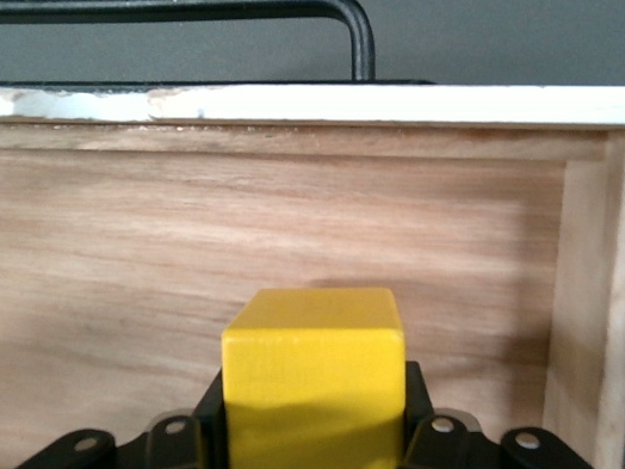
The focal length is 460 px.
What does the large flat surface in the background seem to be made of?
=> It seems to be made of wood, with a visible grain.
Range to the block at column 313, row 400? No need to be exact.
=> 122 millimetres.
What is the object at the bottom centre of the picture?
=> A yellow block
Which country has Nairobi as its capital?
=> Kenya
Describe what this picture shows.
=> A yellow block sits between black gripper parts in front of a light wooden surface with a white edge, and a black bar curves across the top.
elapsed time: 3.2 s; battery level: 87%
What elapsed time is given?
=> 3.2 s
